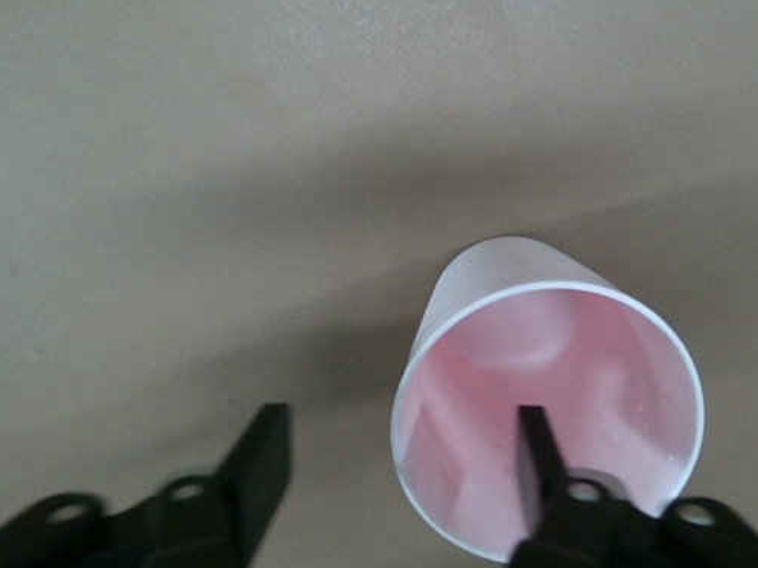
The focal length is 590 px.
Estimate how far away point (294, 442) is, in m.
0.23
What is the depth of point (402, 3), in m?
0.20
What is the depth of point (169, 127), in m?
0.20
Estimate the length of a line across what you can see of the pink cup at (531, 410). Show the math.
Real span: about 7.3 cm
Endpoints: (411, 350), (684, 486)
Apparent span = sqrt((684 - 411)^2 + (486 - 350)^2) = 305 px
